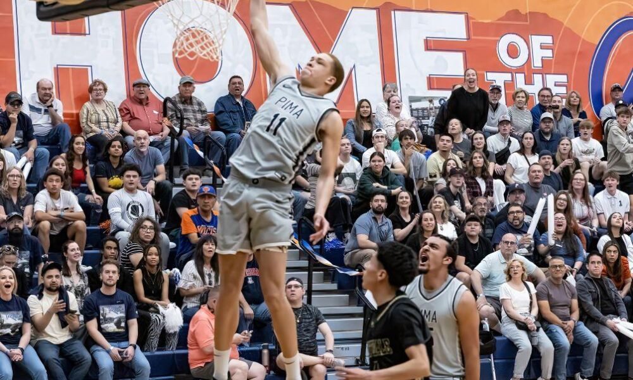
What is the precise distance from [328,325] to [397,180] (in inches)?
98.0

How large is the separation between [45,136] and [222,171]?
246cm

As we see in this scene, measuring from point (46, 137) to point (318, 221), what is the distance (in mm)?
8690

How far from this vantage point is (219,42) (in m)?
8.01

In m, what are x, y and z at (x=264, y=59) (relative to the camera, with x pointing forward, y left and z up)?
(6.02, 0.32, 0.81)

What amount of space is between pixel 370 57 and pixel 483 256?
566 centimetres

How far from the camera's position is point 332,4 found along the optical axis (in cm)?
1666

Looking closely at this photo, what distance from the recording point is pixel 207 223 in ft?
37.6

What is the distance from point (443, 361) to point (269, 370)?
476 cm

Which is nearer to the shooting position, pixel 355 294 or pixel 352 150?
pixel 355 294

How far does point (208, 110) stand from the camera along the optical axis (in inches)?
601

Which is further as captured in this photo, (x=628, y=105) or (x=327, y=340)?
(x=628, y=105)

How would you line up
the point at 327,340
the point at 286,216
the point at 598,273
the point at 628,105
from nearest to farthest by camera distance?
the point at 286,216
the point at 327,340
the point at 598,273
the point at 628,105

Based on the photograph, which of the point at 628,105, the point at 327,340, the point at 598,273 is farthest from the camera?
the point at 628,105

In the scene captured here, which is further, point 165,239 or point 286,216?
point 165,239

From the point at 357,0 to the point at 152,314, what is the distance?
8416 mm

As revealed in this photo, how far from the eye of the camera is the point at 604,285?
40.7 feet

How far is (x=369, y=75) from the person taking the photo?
16750 mm

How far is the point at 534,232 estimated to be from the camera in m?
13.1

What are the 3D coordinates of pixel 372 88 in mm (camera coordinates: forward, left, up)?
(16719, -967, 1754)

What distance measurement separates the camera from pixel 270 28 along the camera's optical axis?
15.9 meters

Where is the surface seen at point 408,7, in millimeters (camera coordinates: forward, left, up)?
(17250, -1640, 3253)

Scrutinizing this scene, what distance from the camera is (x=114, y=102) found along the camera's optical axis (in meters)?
14.3
